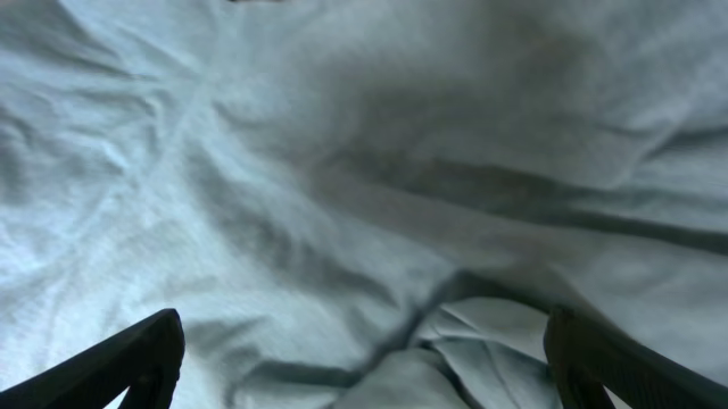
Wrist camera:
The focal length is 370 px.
(1) How much do the fingers need to go left or right to get in line with the cloth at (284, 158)? Report lengths in inches. Return JSON. Count left as positive.
Solution: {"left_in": 1.4}
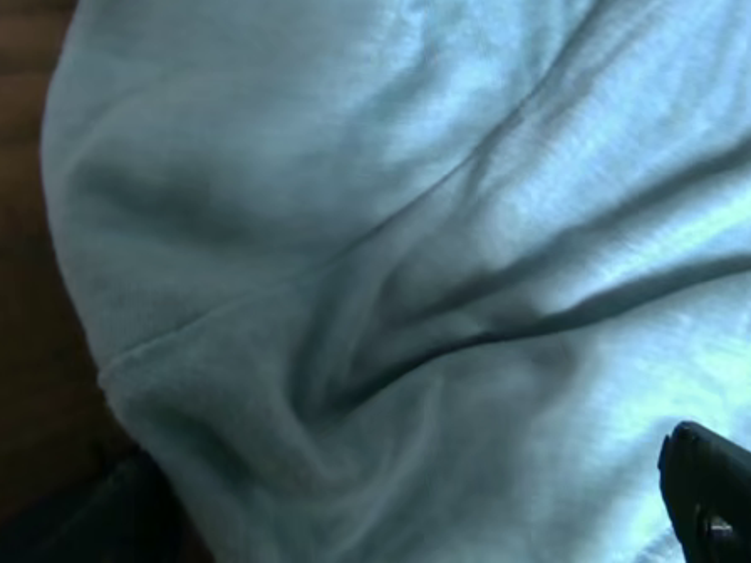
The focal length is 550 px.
(2) How much do the fingers need to go left or right to get in line with the cloth at (497, 211)? Report lengths in inches. Return JSON. Count left as positive.
Solution: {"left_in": -0.7}
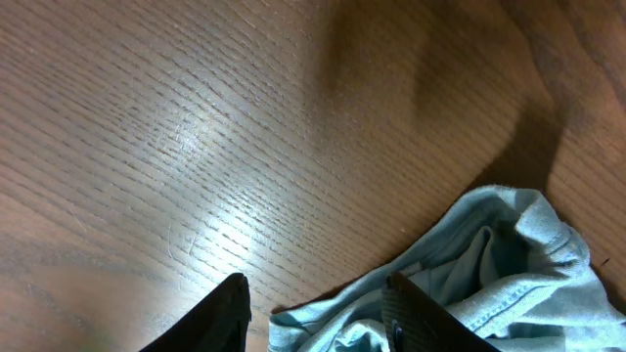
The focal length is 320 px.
(3) How much do the fingers need to go left or right to get in line with the cloth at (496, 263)? Report lengths in inches. Return JSON. Positive means left.
Solution: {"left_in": -3.4}
